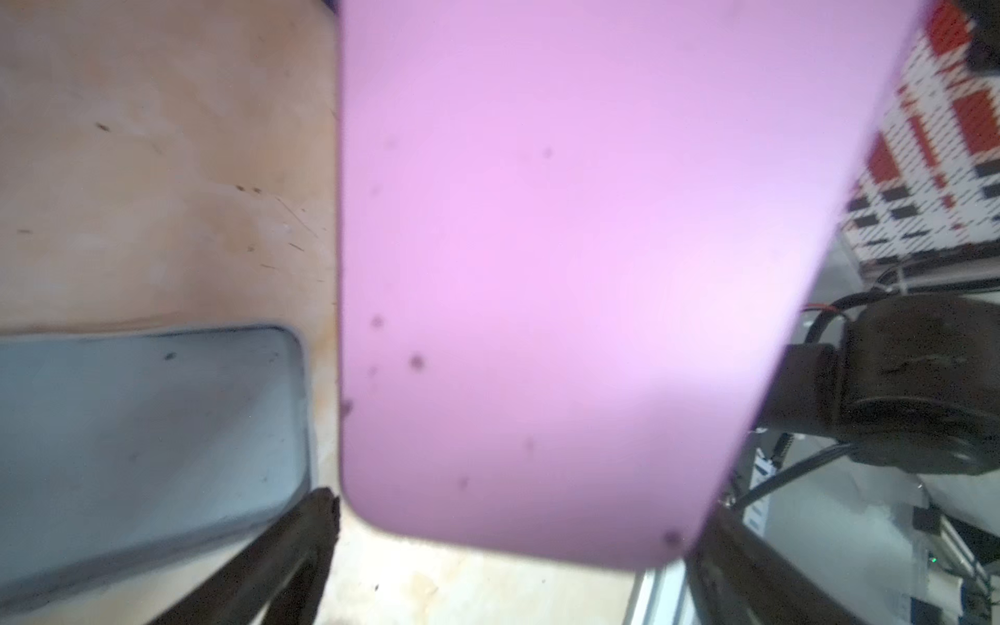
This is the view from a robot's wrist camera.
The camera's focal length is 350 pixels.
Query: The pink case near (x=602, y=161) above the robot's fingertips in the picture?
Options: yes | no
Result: yes
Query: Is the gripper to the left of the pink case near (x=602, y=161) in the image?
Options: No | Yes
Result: Yes
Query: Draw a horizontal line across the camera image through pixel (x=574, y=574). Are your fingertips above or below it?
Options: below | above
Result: above
